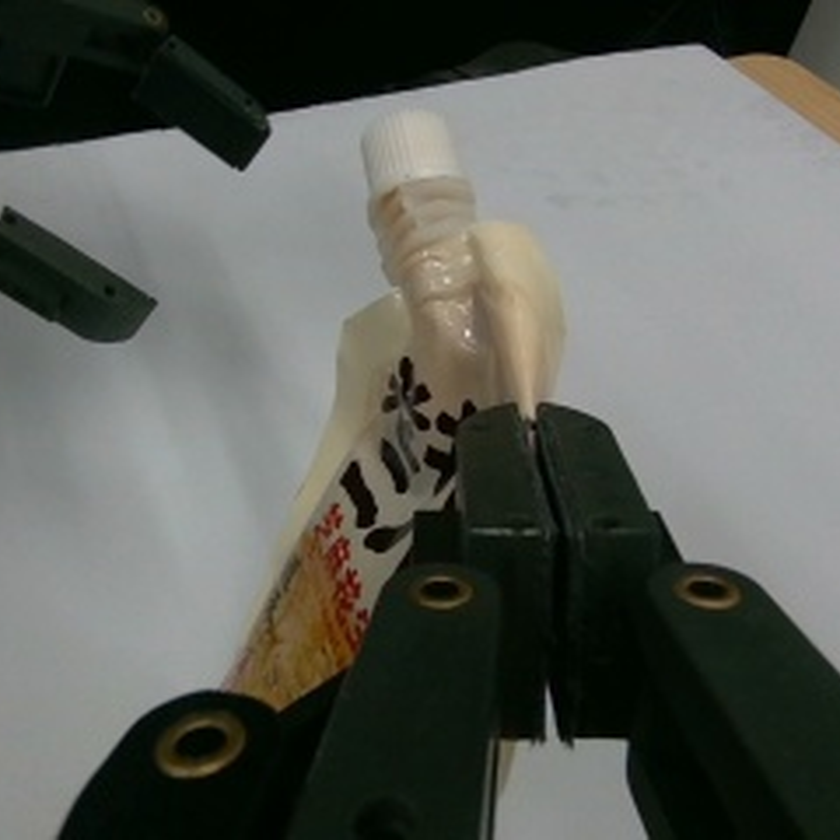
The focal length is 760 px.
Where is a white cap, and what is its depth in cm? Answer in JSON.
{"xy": [411, 148], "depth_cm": 14.5}
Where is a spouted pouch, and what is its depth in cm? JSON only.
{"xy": [421, 435], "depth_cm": 14.1}
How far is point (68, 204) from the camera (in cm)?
33.7
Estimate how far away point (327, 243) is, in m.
0.33
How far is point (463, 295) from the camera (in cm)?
13.8
